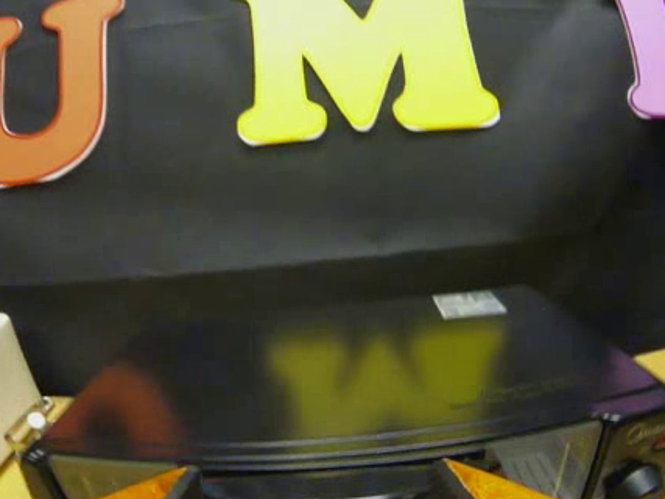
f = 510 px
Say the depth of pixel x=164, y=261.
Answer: 549 millimetres
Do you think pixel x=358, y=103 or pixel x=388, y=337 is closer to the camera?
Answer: pixel x=388, y=337
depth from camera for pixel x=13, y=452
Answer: 411 millimetres
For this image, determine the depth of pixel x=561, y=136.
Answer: 559 millimetres
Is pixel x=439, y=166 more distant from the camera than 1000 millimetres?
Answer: no
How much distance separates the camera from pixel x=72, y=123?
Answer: 528 millimetres
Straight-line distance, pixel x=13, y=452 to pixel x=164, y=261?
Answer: 308 millimetres
